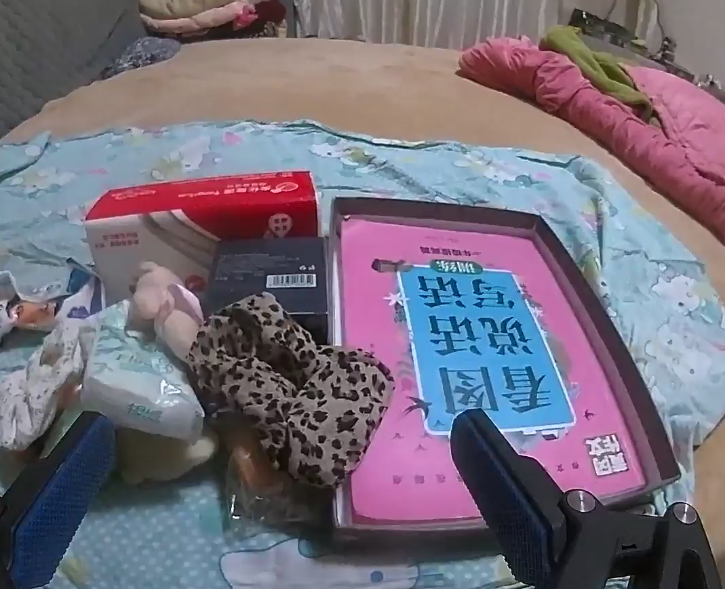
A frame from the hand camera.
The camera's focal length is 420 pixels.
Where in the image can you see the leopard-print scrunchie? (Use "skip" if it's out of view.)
(294, 381)
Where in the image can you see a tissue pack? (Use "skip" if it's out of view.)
(144, 394)
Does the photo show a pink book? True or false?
True.
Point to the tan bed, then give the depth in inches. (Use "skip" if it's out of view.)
(361, 81), 36.3 in
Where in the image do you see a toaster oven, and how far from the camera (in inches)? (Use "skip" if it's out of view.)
skip
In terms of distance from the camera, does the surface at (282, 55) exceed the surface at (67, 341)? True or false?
True.
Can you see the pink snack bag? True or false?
False.
